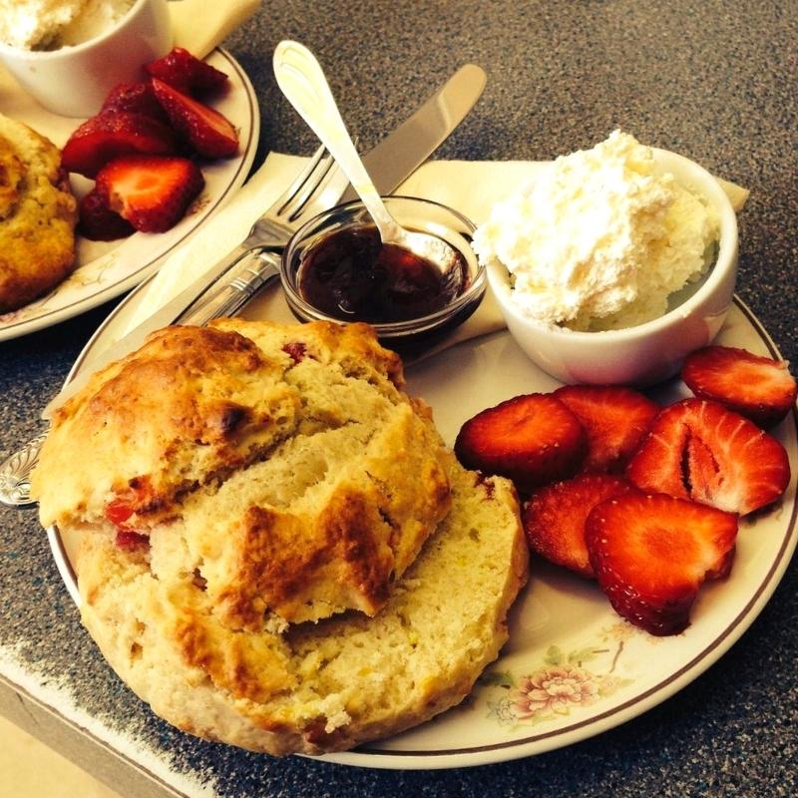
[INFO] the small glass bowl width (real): 0.061 metres
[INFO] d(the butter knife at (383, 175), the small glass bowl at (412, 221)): 0.025 metres
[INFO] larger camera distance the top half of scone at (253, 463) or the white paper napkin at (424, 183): the white paper napkin
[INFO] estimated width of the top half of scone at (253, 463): 0.098 metres
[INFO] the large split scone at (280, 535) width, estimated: 0.118 metres
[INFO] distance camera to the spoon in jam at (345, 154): 0.440 metres
